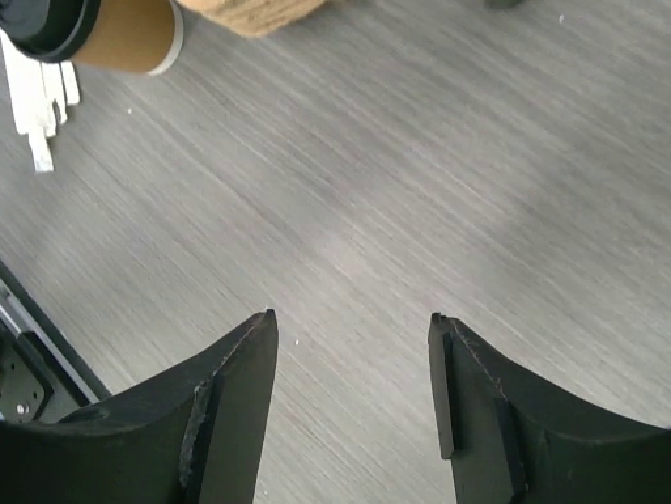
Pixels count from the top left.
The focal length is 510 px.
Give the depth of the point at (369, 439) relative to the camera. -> 13.7 in
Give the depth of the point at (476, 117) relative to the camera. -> 11.9 in
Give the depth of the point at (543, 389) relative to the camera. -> 3.5 in
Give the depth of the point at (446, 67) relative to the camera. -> 12.2 in
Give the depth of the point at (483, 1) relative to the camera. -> 11.7 in
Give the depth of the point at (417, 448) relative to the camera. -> 13.1 in
